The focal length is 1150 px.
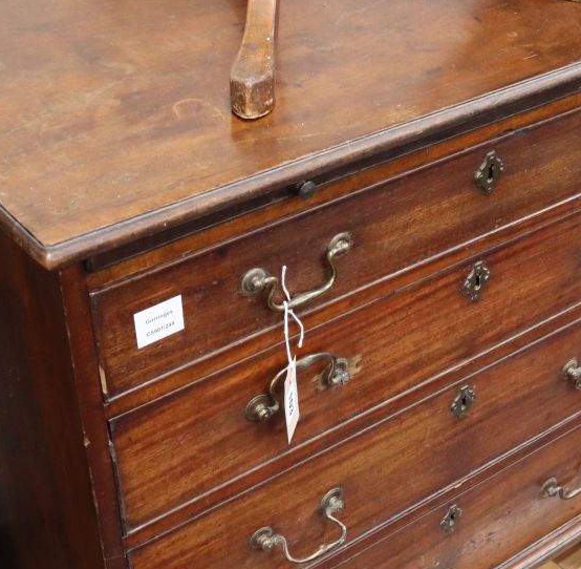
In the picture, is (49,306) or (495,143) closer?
(49,306)

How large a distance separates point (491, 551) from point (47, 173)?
2.91 ft

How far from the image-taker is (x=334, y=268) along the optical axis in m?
1.07

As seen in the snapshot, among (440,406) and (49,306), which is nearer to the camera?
(49,306)

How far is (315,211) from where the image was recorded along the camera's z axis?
3.41 ft

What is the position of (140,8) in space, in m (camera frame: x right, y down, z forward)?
(-0.16, -0.29, 1.23)

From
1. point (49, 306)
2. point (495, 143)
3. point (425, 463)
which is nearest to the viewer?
point (49, 306)

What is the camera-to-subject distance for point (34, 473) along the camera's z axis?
3.89 ft

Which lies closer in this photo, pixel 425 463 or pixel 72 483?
pixel 72 483

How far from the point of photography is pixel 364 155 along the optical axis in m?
1.01

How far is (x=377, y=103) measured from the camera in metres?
1.06

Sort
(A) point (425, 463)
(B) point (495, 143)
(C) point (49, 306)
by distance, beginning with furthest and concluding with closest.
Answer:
1. (A) point (425, 463)
2. (B) point (495, 143)
3. (C) point (49, 306)

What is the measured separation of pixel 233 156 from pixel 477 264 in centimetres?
35

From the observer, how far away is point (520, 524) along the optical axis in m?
1.57

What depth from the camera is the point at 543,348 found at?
137cm

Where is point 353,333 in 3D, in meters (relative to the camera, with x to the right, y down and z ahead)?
(0.06, 0.05, 1.15)

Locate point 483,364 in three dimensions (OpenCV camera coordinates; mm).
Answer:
(223, 92, 1317)

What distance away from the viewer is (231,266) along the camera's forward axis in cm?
101

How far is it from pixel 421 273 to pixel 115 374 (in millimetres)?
345

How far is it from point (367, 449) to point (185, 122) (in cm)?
44

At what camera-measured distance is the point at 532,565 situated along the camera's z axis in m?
1.61

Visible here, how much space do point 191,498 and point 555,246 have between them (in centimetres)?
50

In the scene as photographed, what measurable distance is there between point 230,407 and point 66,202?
28cm
